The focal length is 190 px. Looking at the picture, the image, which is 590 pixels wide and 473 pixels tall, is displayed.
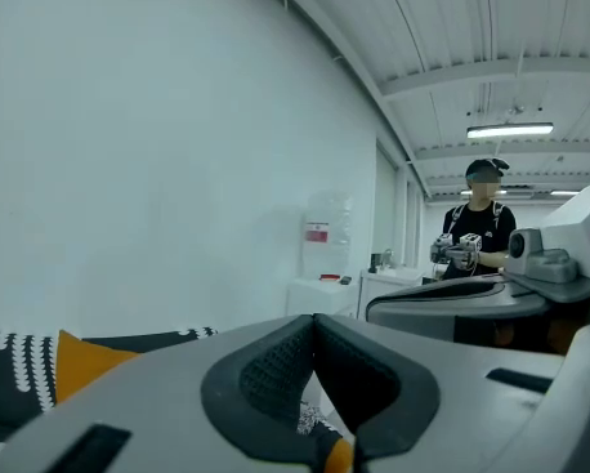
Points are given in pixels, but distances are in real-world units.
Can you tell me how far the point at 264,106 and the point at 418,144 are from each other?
3.26 meters

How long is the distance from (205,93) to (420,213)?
14.988 ft

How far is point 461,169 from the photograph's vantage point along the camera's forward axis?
3169 mm

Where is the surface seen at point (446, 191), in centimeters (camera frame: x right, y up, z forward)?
(369.3, 106.0, 383.3)

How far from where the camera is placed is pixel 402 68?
1.45m

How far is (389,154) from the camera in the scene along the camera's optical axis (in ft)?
9.18

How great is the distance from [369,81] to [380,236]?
2032 mm

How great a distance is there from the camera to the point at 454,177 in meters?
3.54

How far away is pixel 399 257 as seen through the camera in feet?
10.07

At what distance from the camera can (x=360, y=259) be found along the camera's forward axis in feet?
6.05

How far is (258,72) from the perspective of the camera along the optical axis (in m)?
0.88

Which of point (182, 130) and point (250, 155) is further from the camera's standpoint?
point (250, 155)

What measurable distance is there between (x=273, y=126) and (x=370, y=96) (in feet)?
5.88

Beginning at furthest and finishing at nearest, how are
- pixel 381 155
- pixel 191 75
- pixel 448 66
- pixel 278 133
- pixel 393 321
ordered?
1. pixel 381 155
2. pixel 448 66
3. pixel 278 133
4. pixel 191 75
5. pixel 393 321

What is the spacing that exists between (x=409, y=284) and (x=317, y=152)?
4.539 ft

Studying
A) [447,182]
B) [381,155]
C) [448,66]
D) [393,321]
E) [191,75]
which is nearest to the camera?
[393,321]

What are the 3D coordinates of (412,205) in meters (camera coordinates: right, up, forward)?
(2.458, 0.623, 3.570)

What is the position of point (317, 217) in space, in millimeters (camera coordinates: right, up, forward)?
(119, 102, 1010)

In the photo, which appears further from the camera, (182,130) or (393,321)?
(182,130)

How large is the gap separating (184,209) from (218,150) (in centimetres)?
30.3

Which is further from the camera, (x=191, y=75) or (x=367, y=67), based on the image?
(x=367, y=67)

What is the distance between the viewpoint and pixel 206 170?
2.519 ft

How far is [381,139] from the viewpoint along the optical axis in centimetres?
237.9
